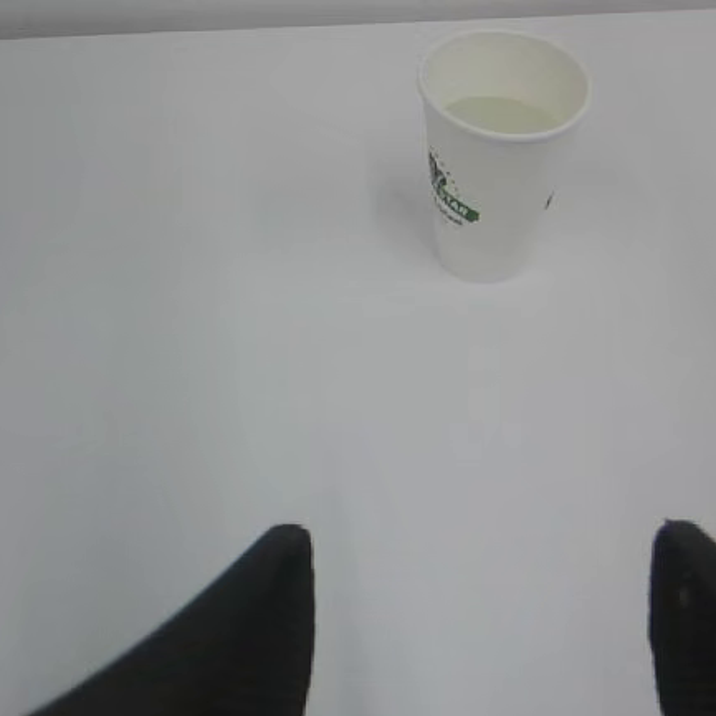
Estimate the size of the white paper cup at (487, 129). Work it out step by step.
Real size ~ 12.6 cm
Edge pixels: (437, 251), (527, 34)
Size in pixels = sqrt((527 - 437)**2 + (251 - 34)**2) = 235 px
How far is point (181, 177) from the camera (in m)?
0.51
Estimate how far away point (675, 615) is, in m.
0.11
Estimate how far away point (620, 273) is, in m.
0.49
